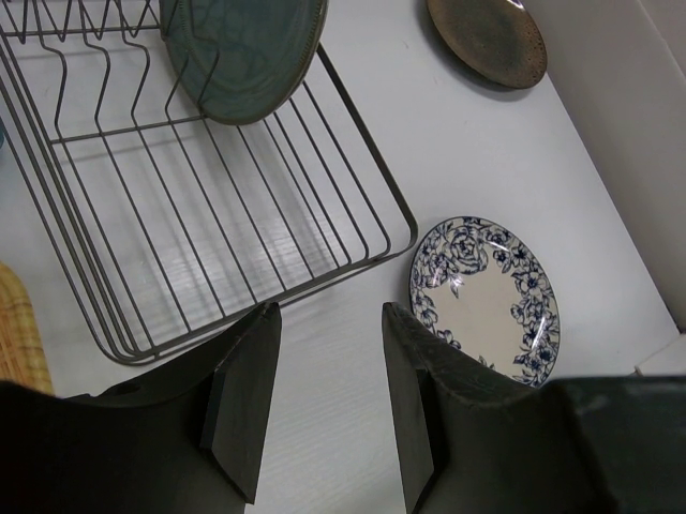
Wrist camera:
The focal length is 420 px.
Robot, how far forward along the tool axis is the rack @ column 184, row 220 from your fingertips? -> 19.3 cm
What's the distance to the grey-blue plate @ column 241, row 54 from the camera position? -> 35.4 cm
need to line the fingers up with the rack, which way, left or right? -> left
